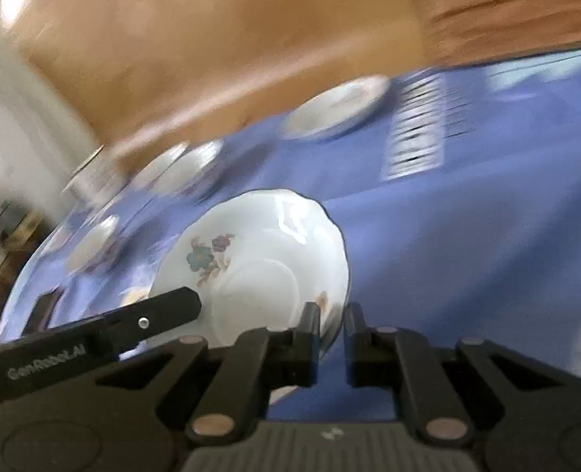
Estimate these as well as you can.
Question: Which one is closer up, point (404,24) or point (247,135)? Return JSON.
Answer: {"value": "point (404,24)"}

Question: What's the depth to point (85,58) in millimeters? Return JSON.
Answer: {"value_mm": 615}

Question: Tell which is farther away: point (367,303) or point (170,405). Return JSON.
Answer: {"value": "point (367,303)"}

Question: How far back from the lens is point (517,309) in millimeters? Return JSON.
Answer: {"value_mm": 154}

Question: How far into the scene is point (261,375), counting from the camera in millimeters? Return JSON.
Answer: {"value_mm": 78}

